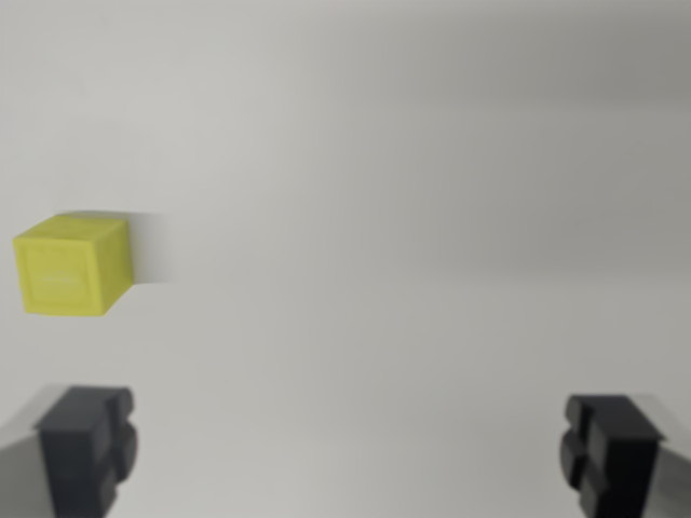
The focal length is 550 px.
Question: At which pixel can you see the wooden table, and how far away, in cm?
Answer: This photo doesn't show any wooden table.

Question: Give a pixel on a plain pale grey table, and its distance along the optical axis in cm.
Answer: column 409, row 216, 40 cm

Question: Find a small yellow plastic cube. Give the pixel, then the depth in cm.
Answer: column 72, row 266, 37 cm

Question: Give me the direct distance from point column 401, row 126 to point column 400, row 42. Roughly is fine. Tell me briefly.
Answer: It comes to 5 cm.

